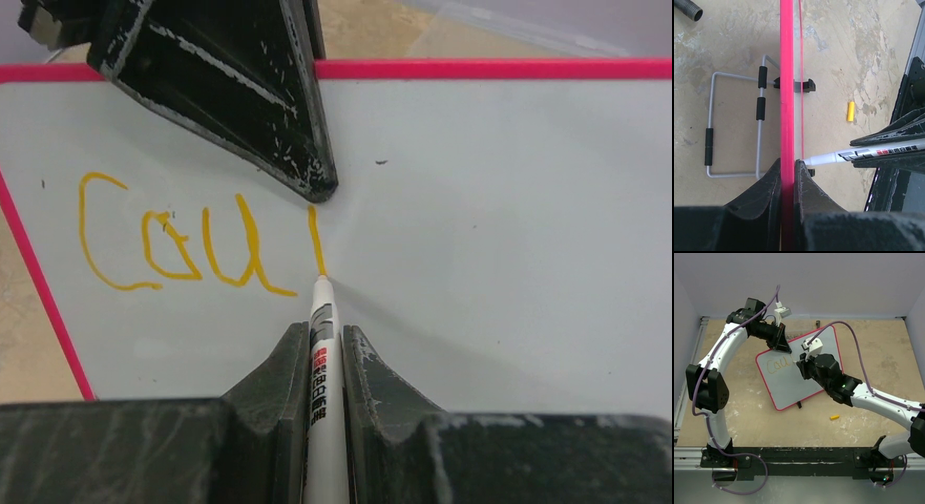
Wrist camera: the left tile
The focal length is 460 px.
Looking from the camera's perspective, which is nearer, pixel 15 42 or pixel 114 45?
pixel 114 45

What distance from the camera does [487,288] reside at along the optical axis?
0.19 meters

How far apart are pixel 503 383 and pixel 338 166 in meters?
0.13

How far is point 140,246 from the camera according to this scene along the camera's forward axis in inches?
7.81

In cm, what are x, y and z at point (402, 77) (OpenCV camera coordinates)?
(2.2, -5.8, 15.2)

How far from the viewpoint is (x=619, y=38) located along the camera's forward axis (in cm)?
47.0

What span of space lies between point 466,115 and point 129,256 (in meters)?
0.15

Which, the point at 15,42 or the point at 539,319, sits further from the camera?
the point at 15,42

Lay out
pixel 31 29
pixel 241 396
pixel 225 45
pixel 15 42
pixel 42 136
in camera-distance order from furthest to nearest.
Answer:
pixel 15 42 → pixel 42 136 → pixel 225 45 → pixel 31 29 → pixel 241 396

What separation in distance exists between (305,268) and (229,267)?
34 millimetres

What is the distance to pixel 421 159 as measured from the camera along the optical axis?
0.545ft

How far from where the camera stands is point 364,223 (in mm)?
182

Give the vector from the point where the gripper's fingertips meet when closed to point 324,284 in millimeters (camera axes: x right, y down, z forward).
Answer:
(-2, -16, 29)

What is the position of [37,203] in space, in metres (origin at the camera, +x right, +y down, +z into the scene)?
(-0.127, -0.020, 0.192)

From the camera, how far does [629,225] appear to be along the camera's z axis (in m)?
0.17

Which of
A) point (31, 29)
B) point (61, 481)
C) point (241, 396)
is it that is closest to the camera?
point (61, 481)

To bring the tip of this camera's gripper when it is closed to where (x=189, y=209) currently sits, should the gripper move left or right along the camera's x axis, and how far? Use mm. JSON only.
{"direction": "left", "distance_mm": 58}

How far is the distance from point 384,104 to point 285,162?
0.130ft

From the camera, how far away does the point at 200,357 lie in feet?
0.74

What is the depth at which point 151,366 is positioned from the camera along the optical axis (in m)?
0.23

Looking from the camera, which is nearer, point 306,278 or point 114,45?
point 114,45

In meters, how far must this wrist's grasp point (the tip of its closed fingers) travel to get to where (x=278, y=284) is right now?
0.06

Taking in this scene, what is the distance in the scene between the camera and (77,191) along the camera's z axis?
0.616ft

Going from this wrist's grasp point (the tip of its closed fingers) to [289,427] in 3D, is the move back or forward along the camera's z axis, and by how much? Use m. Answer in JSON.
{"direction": "back", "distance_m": 0.077}

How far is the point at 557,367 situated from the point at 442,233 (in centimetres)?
9.1

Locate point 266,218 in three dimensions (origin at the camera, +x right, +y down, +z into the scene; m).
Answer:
(-0.028, -0.013, 0.186)
